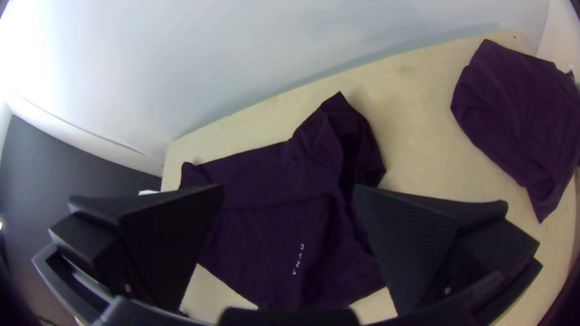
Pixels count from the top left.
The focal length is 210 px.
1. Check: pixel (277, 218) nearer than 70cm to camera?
Yep
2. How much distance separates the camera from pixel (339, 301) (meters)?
0.225m
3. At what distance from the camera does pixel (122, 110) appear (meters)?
0.561m
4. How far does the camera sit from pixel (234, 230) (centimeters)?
42.2cm
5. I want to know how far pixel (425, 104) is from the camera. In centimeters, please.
28.2cm
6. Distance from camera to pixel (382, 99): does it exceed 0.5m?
Nope
